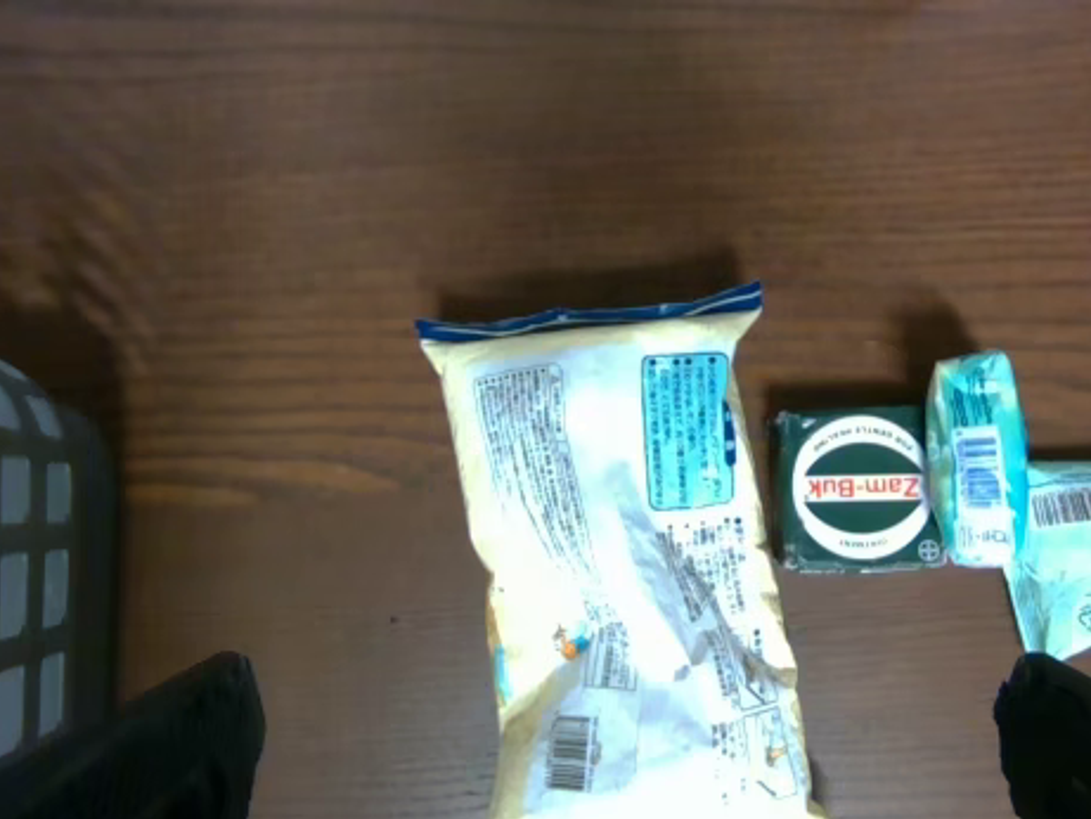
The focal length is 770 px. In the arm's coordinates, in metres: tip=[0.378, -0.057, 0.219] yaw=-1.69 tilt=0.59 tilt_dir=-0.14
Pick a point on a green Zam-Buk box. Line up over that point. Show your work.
Green Zam-Buk box: at (850, 484)
Where the gripper would land: (611, 589)
Offset right in the image: about 0.092 m
Offset up in the image: about 0.040 m
Image right, in the arm's axes = (cos(yaw), sin(yaw)) = (cos(-1.69), sin(-1.69)) = (-0.119, -0.993)
Image up, in the arm's axes = (-sin(yaw), cos(yaw)) = (0.993, -0.119)
Move = offset right * image right + offset up * image up = 0.092 * (-0.119, -0.993) + 0.040 * (0.993, -0.119) = (0.029, -0.096) m
New position = tip + move = (0.378, -0.057) + (0.029, -0.096) = (0.407, -0.153) m
Distance to move = sqrt(0.029^2 + (-0.096)^2) = 0.100 m
Lined up already (within 0.02 m)? 0.100 >= 0.02, so no
